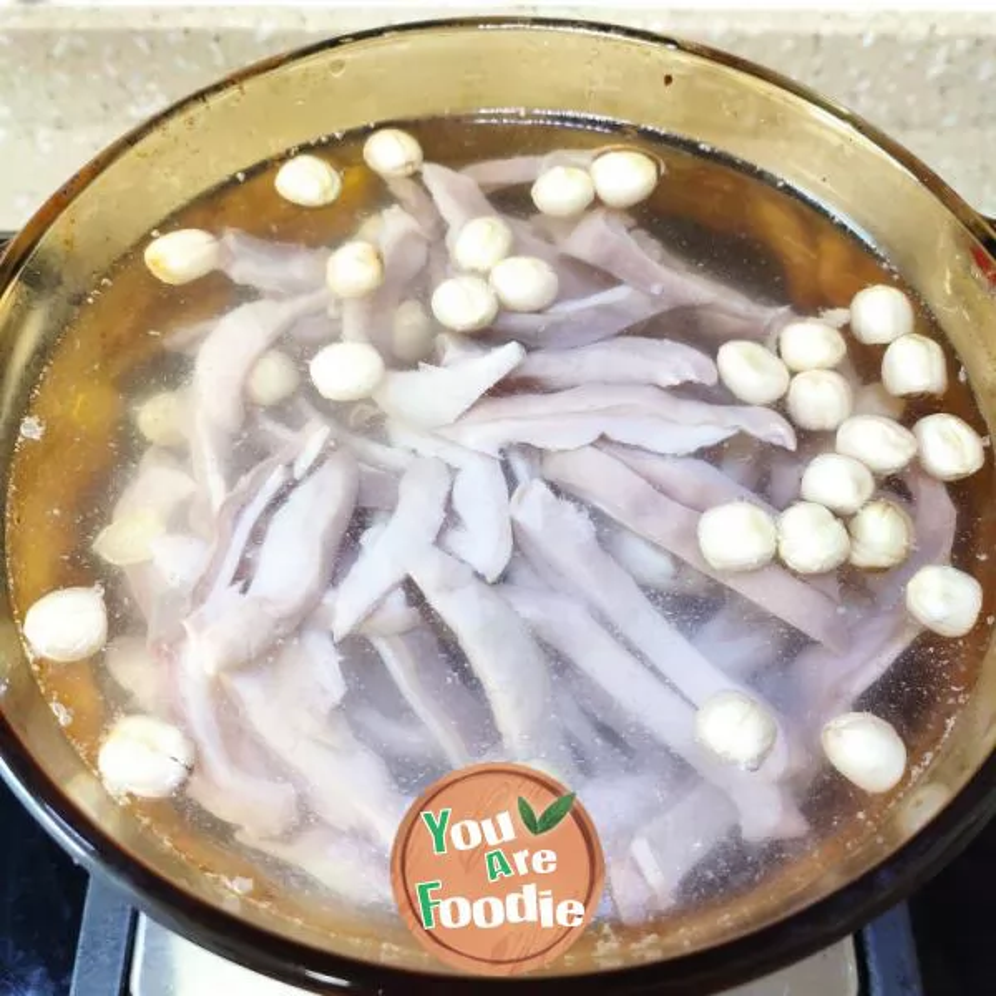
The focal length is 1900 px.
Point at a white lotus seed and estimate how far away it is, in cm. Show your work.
Location: (145, 757)
Endpoints: (97, 759), (193, 757)
Apparent size = sqrt((193 - 97)^2 + (759 - 757)^2) = 96 px
True size: about 1.8 cm
Distance = focal length * true size / apparent size = 1900 * 1.8 / 96 = 35.6 cm
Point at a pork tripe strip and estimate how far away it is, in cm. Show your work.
Location: (636, 404)
Endpoints: (480, 400), (792, 430)
Apparent size = sqrt((792 - 480)^2 + (430 - 400)^2) = 313 px
True size: about 6.5 cm
Distance = focal length * true size / apparent size = 1900 * 6.5 / 313 = 39.5 cm
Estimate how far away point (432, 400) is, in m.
0.392
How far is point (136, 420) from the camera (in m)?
0.397
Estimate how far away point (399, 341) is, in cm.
40.9
